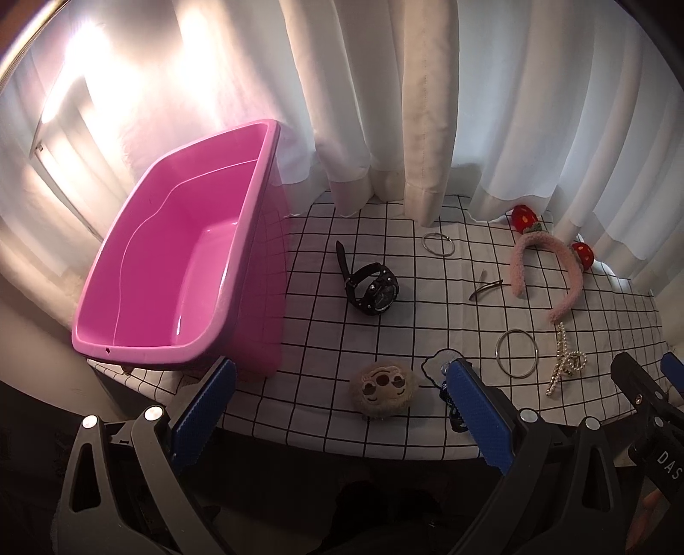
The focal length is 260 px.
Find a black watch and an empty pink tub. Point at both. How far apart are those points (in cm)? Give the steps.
Black watch: pixel (372, 288), depth ≈ 31.7 cm
Empty pink tub: pixel (179, 273), depth ≈ 40.5 cm
Difference in the image plane ≈ 32.6 cm
Depth difference = 40.5 - 31.7 = 8.8 cm
Distance = sqrt(difference in the image plane^2 + depth difference^2) = sqrt(32.6^2 + 8.8^2) = 33.8 cm
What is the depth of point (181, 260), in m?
0.413
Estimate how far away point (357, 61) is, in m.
0.245
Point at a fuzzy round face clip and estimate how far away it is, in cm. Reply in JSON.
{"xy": [384, 386], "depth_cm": 26.6}
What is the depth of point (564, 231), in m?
0.340
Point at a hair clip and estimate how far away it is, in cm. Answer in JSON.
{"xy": [484, 288], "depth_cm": 35.0}
